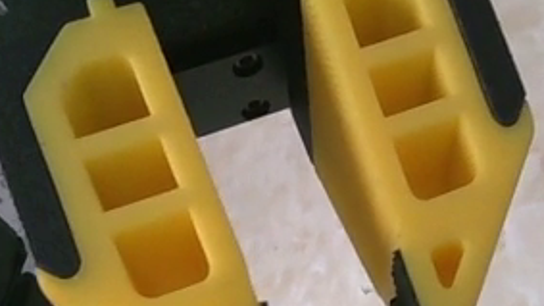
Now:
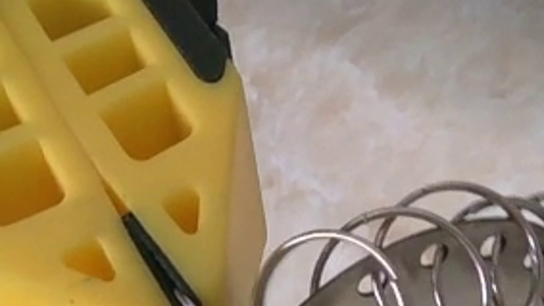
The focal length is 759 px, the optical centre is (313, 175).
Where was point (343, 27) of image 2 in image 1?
out of view
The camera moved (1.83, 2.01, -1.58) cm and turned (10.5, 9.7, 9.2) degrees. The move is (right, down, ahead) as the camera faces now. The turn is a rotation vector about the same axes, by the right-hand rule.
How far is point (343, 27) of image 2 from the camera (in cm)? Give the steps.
In image 1: out of view, so can't triangulate
Depth ≈ 42.8 cm
